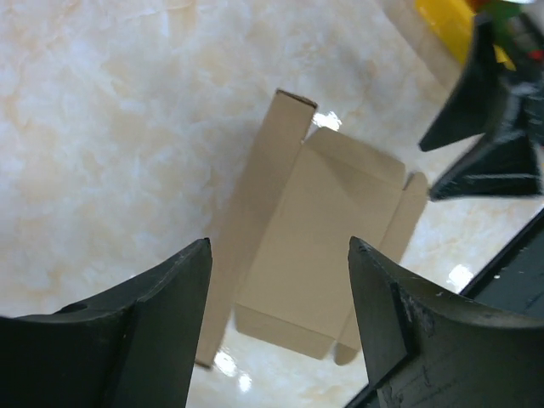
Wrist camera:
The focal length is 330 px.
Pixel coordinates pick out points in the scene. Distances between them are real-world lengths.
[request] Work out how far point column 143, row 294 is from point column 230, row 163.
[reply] Around 0.278 m.
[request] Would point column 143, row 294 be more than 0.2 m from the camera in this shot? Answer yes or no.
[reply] No.
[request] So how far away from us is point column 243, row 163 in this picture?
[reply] Around 0.357 m.
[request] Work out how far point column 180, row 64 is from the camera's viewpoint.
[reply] Around 0.338 m.
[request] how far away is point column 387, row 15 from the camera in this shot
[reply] Around 0.365 m.
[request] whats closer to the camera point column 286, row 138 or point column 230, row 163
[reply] Point column 286, row 138.
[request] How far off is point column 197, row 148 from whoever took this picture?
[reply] Around 0.348 m.
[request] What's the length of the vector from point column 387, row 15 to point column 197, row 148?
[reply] Around 0.256 m.
